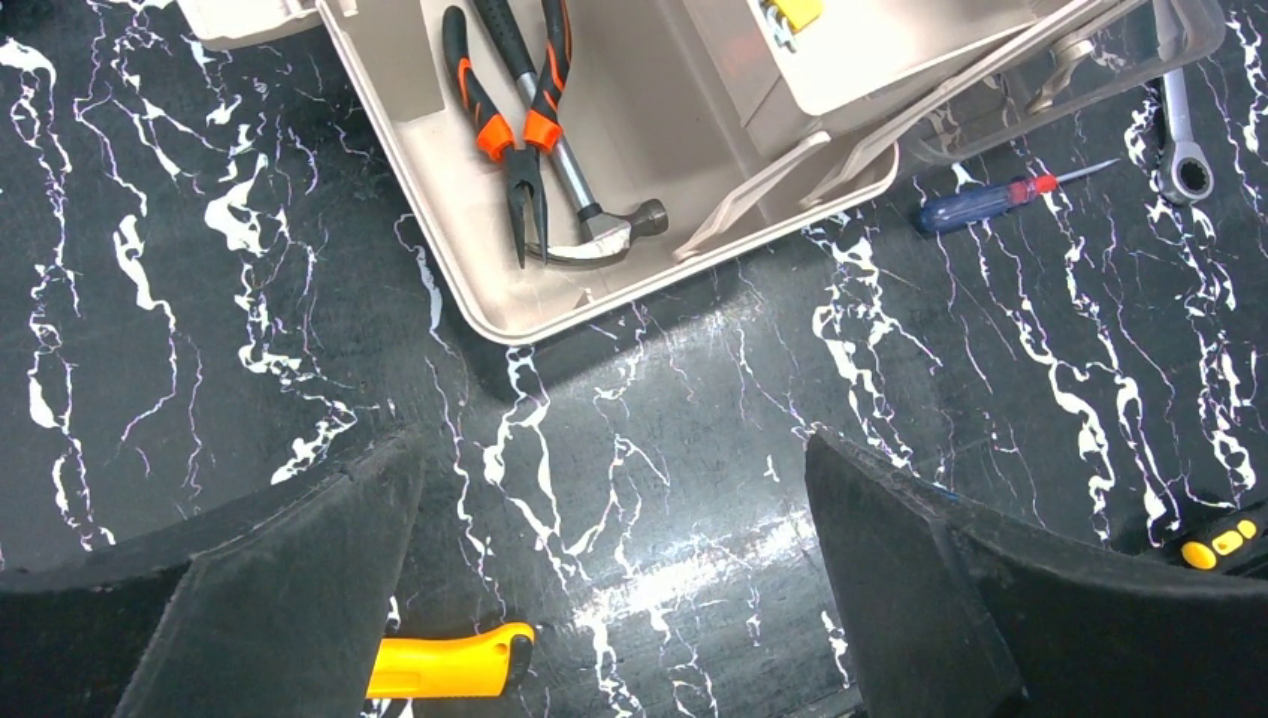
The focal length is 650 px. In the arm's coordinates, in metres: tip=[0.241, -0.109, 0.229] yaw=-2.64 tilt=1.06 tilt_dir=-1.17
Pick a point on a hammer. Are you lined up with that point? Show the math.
Hammer: pixel (609, 231)
Where the gripper would land if it went straight down: (545, 462)
Error right in the picture ≈ 0.032 m
Error up in the picture ≈ 0.129 m
Picture right, in the arm's axes = (cos(yaw), sin(yaw)) = (cos(-2.64), sin(-2.64)) = (-0.877, -0.481)
Picture up, in the arm's axes = (-sin(yaw), cos(yaw)) = (0.481, -0.877)
Move = error right × picture right + error up × picture up = 0.032 × (-0.877, -0.481) + 0.129 × (0.481, -0.877) = (0.034, -0.129) m
Goal = tip + move = (0.241, -0.109) + (0.034, -0.129) = (0.275, -0.238) m
Length of the move = √(0.034² + (-0.129)²) = 0.133 m
Lined up (within 0.02 m)? 0.133 ≥ 0.02, so no
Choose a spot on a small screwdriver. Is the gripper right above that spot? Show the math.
Small screwdriver: pixel (948, 213)
Where the gripper would land if it went straight down: (545, 462)
Error right in the picture ≈ 0.251 m
Error up in the picture ≈ 0.158 m
Picture right, in the arm's axes = (cos(yaw), sin(yaw)) = (cos(-2.64), sin(-2.64)) = (-0.877, -0.481)
Picture up, in the arm's axes = (-sin(yaw), cos(yaw)) = (0.481, -0.877)
Move = error right × picture right + error up × picture up = 0.251 × (-0.877, -0.481) + 0.158 × (0.481, -0.877) = (-0.144, -0.259) m
Goal = tip + move = (0.241, -0.109) + (-0.144, -0.259) = (0.097, -0.368) m
Length of the move = √((-0.144)² + (-0.259)²) = 0.296 m
Lined up (within 0.02 m)? 0.296 ≥ 0.02, so no
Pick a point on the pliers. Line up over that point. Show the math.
Pliers: pixel (495, 138)
Where the gripper would land if it went straight down: (545, 462)
Error right in the picture ≈ -0.033 m
Error up in the picture ≈ 0.173 m
Picture right, in the arm's axes = (cos(yaw), sin(yaw)) = (cos(-2.64), sin(-2.64)) = (-0.877, -0.481)
Picture up, in the arm's axes = (-sin(yaw), cos(yaw)) = (0.481, -0.877)
Move = error right × picture right + error up × picture up = -0.033 × (-0.877, -0.481) + 0.173 × (0.481, -0.877) = (0.112, -0.136) m
Goal = tip + move = (0.241, -0.109) + (0.112, -0.136) = (0.353, -0.245) m
Length of the move = √(0.112² + (-0.136)²) = 0.176 m
Lined up before moving (within 0.02 m)? 0.176 ≥ 0.02, so no
